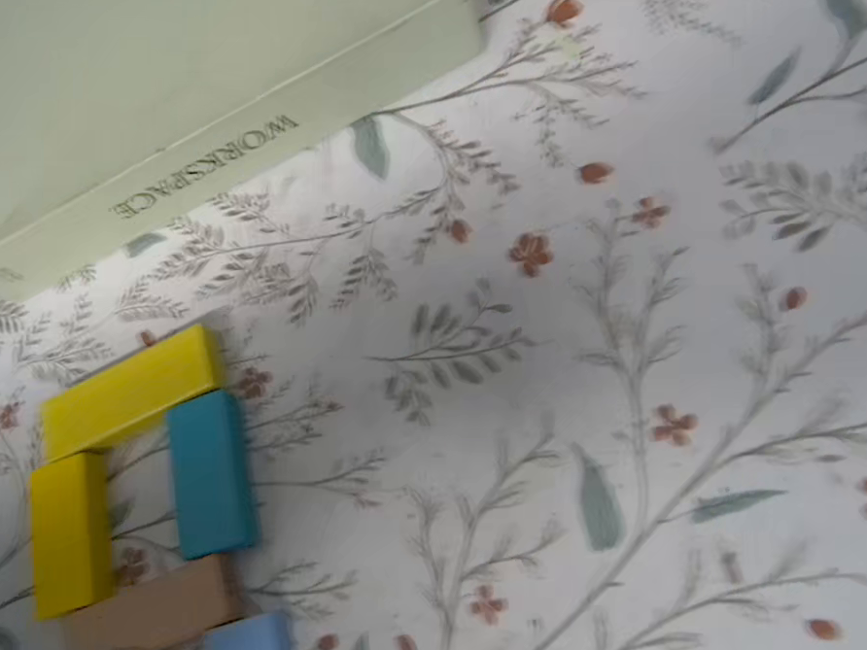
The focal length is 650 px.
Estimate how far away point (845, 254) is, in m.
0.22
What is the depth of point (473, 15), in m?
0.27
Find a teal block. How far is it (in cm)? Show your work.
Location: (213, 478)
Edges: (172, 478), (249, 468)
Apparent size = √((249 − 172)² + (478 − 468)²) = 78 px
Real size ≈ 3.4 cm
Depth = focal length × real size ÷ apparent size = 650 × 3.4 ÷ 78 = 28.3 cm
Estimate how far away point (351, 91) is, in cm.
29.1
